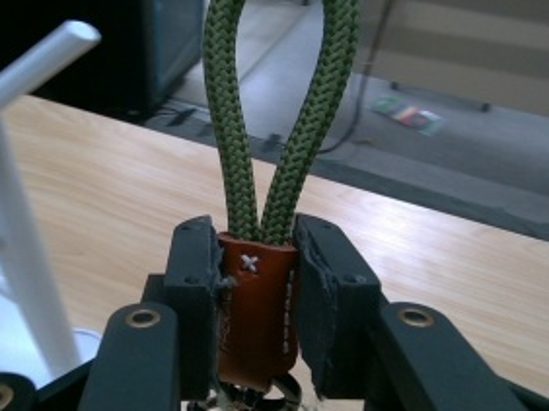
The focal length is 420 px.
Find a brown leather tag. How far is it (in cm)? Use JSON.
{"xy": [256, 336], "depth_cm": 9.4}
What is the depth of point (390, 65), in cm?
131.1
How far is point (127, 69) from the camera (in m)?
1.457
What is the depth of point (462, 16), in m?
1.163
